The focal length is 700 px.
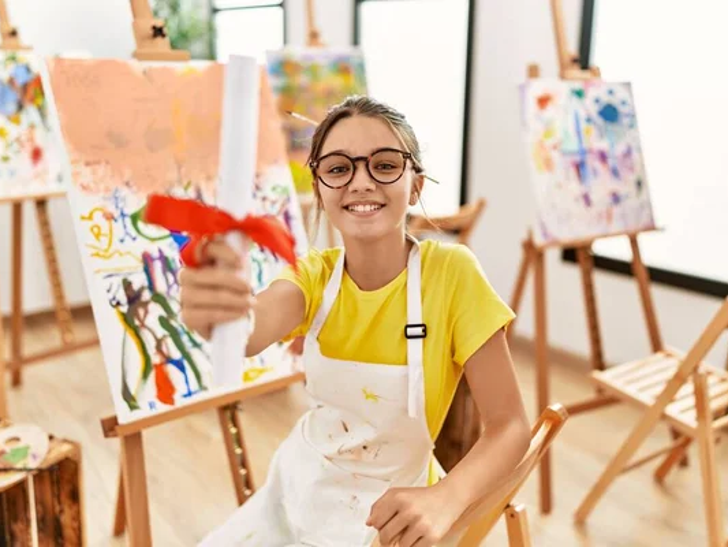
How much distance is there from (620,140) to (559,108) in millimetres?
263

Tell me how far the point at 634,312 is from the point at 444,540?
2.09 meters

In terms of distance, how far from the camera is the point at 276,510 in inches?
46.1

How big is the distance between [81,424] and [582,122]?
203 centimetres

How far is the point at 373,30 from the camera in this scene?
3739 millimetres

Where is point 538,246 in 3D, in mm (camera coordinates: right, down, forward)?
(502, -76, 2001)

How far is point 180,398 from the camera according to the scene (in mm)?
1315

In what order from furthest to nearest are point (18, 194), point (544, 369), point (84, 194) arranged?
point (18, 194), point (544, 369), point (84, 194)

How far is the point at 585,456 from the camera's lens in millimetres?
2345

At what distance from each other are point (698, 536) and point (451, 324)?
1.34 metres

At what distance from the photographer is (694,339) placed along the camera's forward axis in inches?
100

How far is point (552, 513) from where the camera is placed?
6.67 feet

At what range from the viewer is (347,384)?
1.09 m

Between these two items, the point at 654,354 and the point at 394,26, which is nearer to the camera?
the point at 654,354

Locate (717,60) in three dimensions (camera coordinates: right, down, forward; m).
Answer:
(1.21, -0.73, 2.39)

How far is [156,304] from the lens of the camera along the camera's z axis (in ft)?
4.41

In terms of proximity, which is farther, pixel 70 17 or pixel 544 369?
pixel 70 17

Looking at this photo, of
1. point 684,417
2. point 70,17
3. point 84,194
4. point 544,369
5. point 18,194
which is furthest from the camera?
point 70,17

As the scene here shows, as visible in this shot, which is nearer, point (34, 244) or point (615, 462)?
point (615, 462)

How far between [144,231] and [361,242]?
533 millimetres

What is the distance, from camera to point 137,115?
4.70 feet

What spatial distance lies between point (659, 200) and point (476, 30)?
3.61 feet

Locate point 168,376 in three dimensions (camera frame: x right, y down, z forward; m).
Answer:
(-0.37, 0.20, 1.32)
